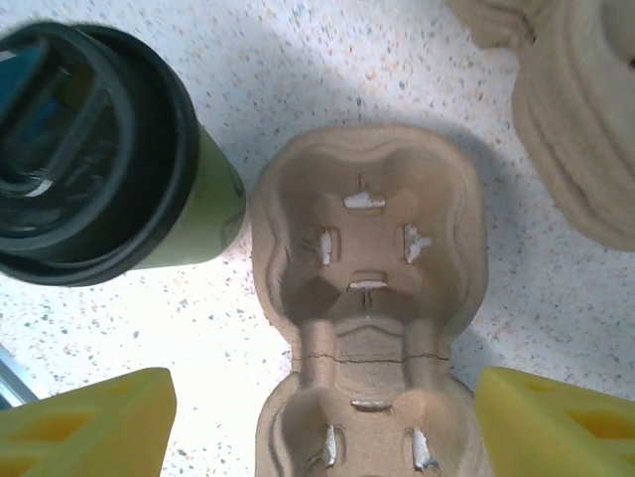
1. Does pixel (x=565, y=368) fall at a range of less than 9 centimeters from the camera? Yes or no?
no
2. Does pixel (x=55, y=423) fall at a range of less than 3 centimeters from the camera? Yes or no?
no
3. Does pixel (x=219, y=176) fall at a range of less than 7 centimeters from the camera? Yes or no?
no
4. Does pixel (x=124, y=264) fall at a range of less than 20 centimeters from the camera? Yes or no?
yes
5. Does pixel (x=246, y=405) fall at a range of less than 40 centimeters from the camera? Yes or no?
yes
6. Does pixel (x=587, y=428) fall at a range of less than 12 centimeters from the camera? Yes or no?
yes
7. Please tell me the depth of pixel (x=211, y=231) as seen from the camera. [centimetres] Roughly is fine. Answer in a sentence.
I'd estimate 17 centimeters.
